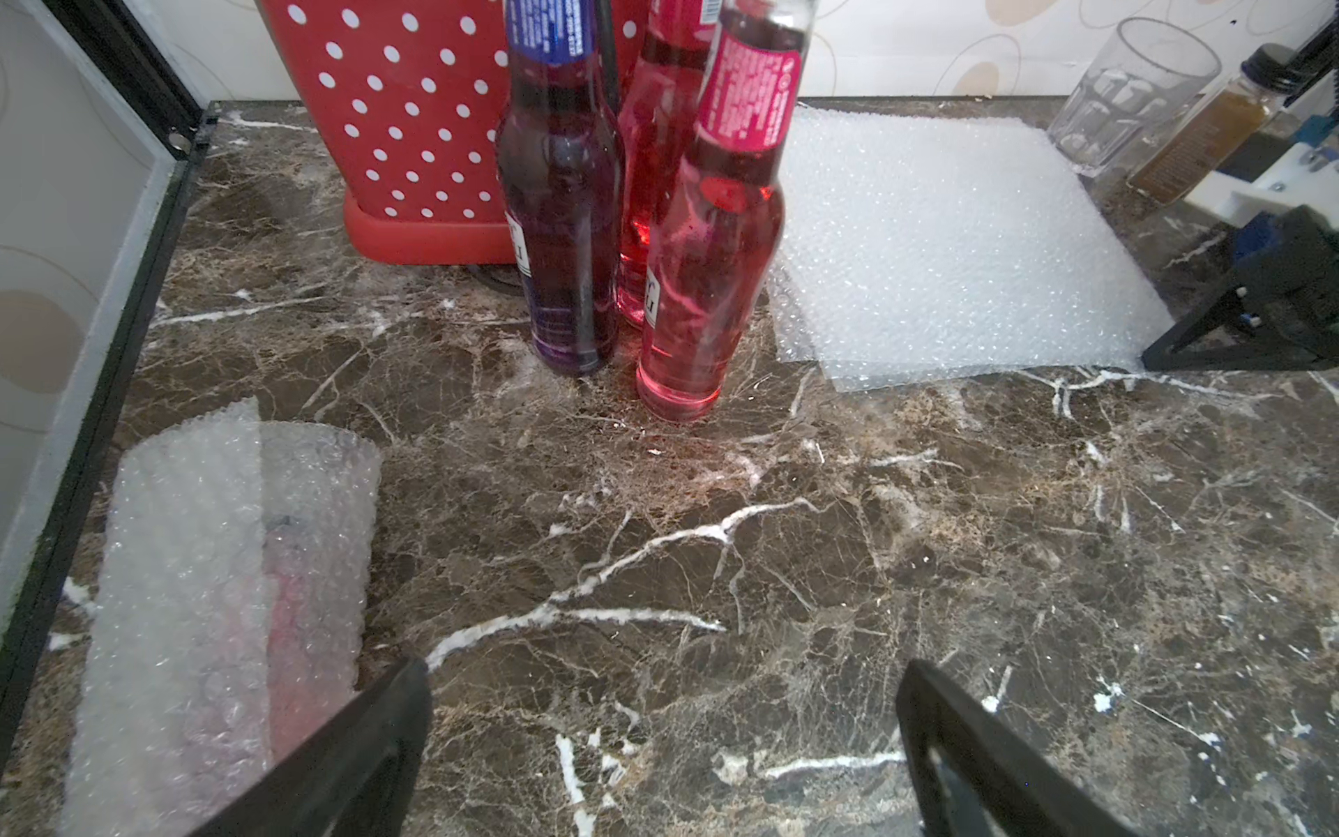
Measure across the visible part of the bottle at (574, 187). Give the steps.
Actual span ≈ 4.8 cm
Opposite edges: (503, 187), (621, 187)
Span in pixels = 621 - 503 = 118 px
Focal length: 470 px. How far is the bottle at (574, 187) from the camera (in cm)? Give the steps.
Depth = focal length * actual span / span in pixels = 470 * 4.8 / 118 = 19.1 cm
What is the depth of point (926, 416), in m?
0.311
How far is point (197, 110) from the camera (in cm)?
38.5
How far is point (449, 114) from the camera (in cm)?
23.3
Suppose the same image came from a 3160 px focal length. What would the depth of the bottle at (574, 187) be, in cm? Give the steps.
Depth = focal length * actual span / span in pixels = 3160 * 4.8 / 118 = 128.5 cm
